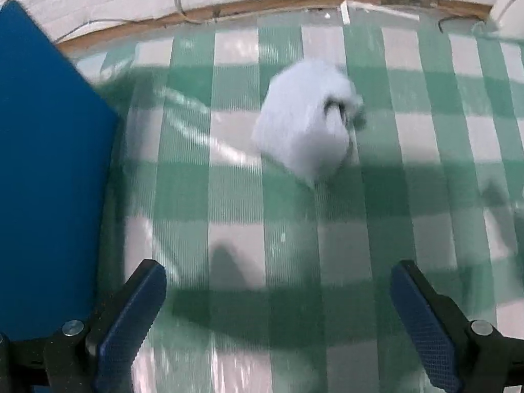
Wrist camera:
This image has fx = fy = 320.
How wide is the white-blue cloth located at (310, 102), so I know how far to open the claw?
about 0.053 m

What is the distance between the camera and the white kettle located at (507, 14)?
about 0.562 m

Estimate how far from the lens the white-blue cloth located at (310, 102) is.
about 0.145 m

